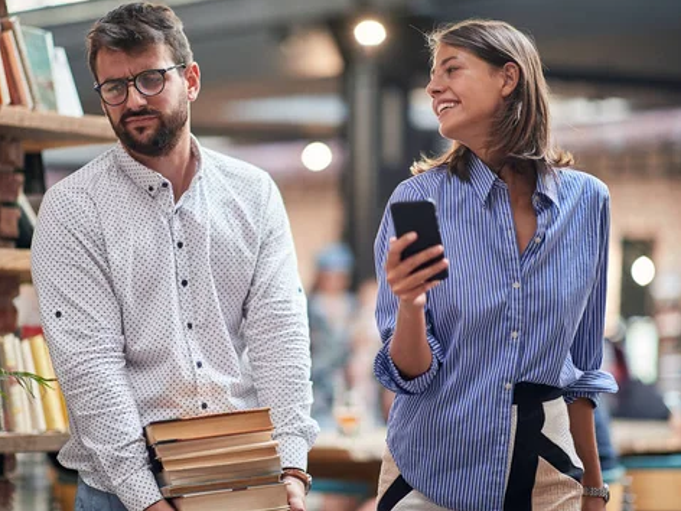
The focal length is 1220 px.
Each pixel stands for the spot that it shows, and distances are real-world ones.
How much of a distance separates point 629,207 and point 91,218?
41.2ft

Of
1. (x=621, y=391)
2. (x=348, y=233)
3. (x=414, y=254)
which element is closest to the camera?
(x=414, y=254)

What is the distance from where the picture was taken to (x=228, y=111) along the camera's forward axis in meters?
14.6

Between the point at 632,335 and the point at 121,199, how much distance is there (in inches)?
467

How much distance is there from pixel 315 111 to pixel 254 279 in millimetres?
12422

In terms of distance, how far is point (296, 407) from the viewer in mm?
2428

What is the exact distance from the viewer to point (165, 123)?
7.74 feet

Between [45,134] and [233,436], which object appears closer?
[233,436]

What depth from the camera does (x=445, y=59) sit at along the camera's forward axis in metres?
2.25

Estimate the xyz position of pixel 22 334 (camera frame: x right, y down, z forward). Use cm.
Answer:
(-89, 22, 340)

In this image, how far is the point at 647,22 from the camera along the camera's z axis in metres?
9.87

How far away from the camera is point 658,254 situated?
1417cm

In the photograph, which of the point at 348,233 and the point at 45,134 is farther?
the point at 348,233

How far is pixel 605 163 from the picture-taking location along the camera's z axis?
1442 centimetres

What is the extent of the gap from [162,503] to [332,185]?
577 inches

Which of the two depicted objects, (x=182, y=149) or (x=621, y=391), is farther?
(x=621, y=391)

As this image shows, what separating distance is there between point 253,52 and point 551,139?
935 cm

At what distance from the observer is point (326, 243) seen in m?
17.2

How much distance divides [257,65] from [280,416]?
9.58 m

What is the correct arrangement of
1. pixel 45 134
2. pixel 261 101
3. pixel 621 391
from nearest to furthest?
pixel 45 134 < pixel 621 391 < pixel 261 101

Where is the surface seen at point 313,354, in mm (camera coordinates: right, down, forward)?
(-172, 635, 7829)

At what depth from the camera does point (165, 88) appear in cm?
234

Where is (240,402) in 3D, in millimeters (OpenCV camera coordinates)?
(-198, 290, 2405)
